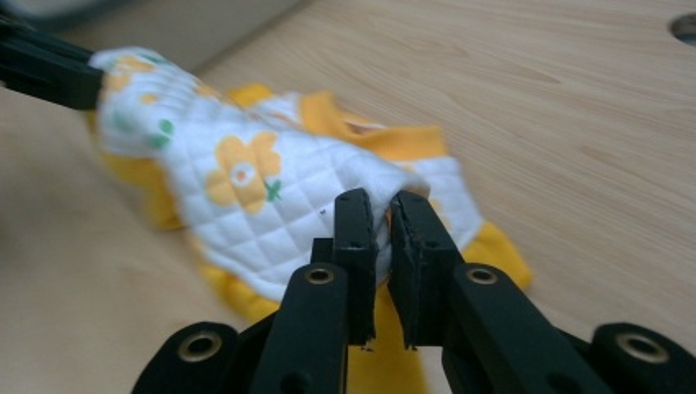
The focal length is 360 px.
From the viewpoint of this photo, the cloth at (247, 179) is 14 centimetres away.
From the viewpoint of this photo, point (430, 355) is 16 centimetres away.
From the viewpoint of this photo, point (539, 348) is 5 centimetres away.
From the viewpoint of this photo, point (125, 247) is 22 centimetres away.
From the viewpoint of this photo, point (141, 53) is 20 centimetres away.
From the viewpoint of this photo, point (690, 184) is 19 centimetres away.
